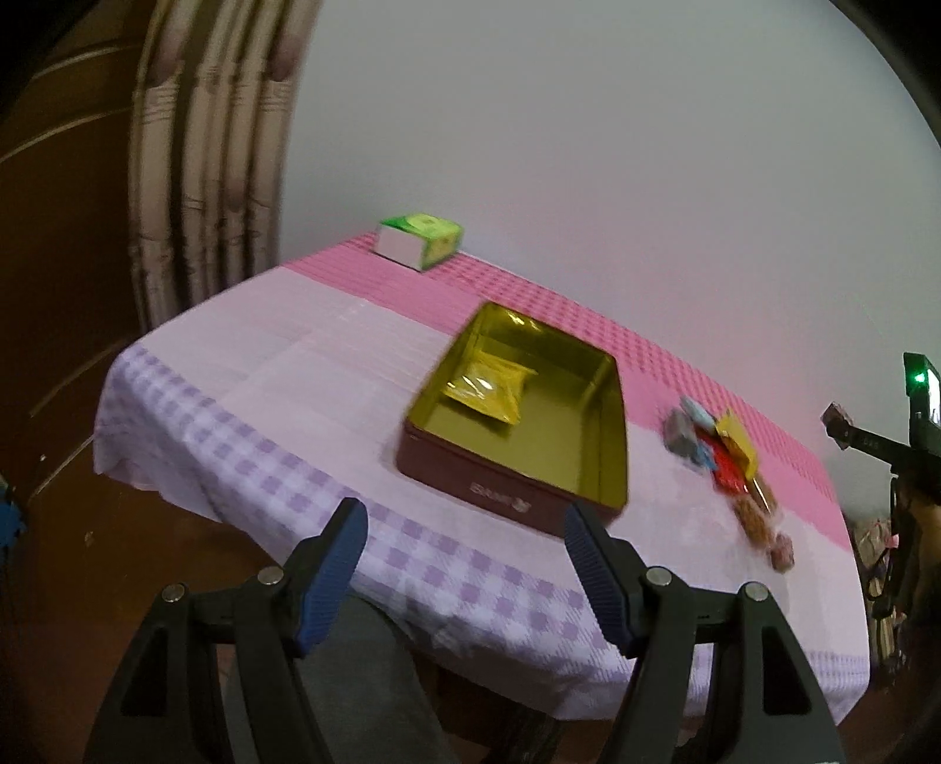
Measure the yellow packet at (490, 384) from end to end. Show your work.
Actual size ≈ 6.9 cm
Opposite edges: (458, 371), (522, 398)
Size in the image = √((522 - 458)² + (398 - 371)²) = 69 px
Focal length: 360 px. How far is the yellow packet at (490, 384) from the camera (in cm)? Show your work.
Depth = focal length × actual size / size in the image = 360 × 6.9 / 69 = 36.0 cm
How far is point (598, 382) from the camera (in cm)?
42.4
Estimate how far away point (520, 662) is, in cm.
19.6
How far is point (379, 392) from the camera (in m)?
0.326
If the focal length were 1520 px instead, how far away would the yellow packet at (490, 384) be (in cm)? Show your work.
Depth = focal length × actual size / size in the image = 1520 × 6.9 / 69 = 152.0 cm
